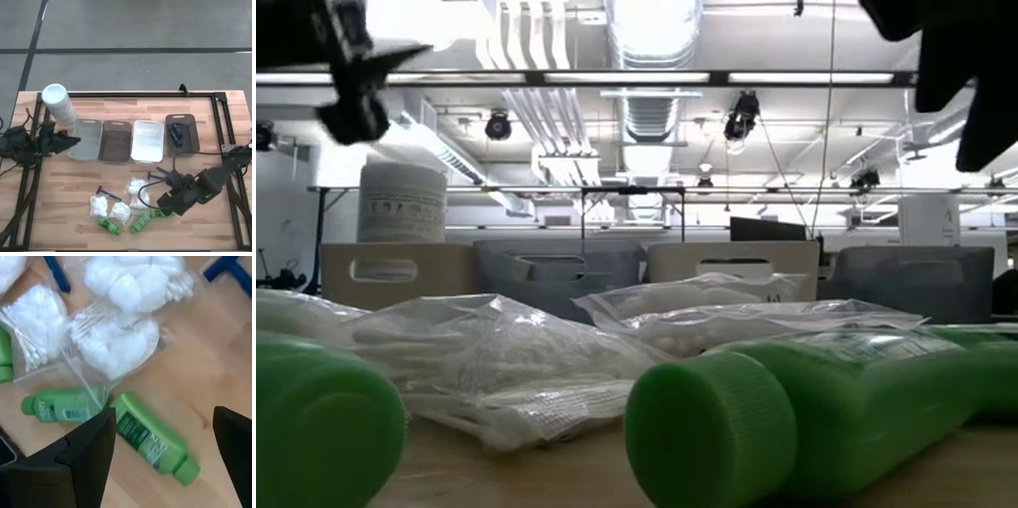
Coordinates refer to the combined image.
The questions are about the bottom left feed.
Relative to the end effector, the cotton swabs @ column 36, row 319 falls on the left.
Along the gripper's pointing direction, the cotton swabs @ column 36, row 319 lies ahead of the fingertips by 15.2 centimeters.
